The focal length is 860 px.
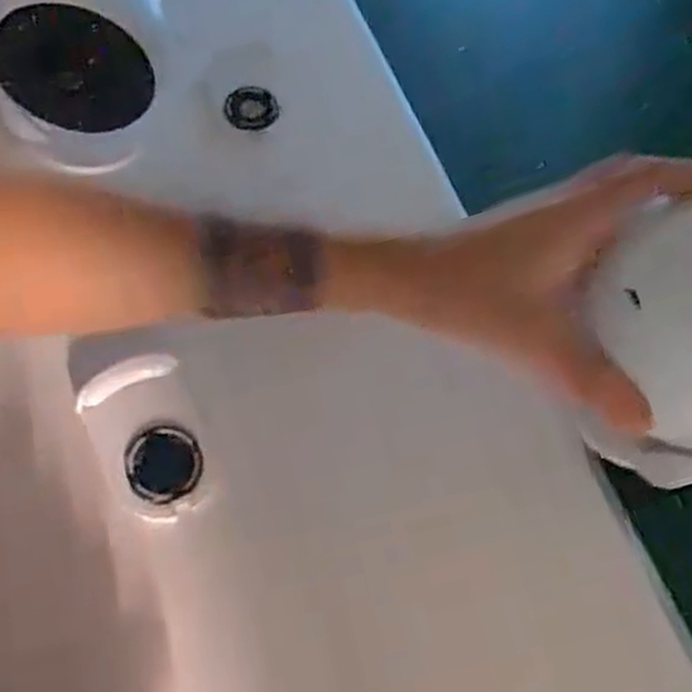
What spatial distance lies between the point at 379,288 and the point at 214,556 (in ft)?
0.681

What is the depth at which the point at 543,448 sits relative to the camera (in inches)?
19.96

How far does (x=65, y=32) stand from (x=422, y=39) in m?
0.961

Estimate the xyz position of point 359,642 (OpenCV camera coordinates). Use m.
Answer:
(0.005, 0.161, 0.526)

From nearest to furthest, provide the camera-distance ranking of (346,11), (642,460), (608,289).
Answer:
(608,289), (642,460), (346,11)

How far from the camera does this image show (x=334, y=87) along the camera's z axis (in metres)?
0.797

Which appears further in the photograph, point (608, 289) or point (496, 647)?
point (496, 647)

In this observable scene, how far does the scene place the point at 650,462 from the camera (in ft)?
1.450

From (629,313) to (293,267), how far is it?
14.6 cm

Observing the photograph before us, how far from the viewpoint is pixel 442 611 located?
525 mm

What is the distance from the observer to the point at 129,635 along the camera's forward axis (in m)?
0.435

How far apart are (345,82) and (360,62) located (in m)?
0.025

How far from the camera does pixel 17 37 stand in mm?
479

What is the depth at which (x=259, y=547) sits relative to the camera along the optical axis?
51.9cm

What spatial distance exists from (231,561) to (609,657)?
0.208 m

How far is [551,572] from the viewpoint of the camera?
0.515 meters

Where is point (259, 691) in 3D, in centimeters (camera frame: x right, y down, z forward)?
(-5.0, 18.6, 51.9)

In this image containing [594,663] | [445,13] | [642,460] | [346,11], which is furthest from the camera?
[445,13]

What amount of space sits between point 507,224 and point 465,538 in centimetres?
20.7

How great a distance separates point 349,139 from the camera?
0.842m

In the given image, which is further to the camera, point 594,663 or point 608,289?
point 594,663

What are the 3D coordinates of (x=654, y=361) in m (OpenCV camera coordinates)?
(0.128, 0.003, 0.379)

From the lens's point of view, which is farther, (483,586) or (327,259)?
(483,586)
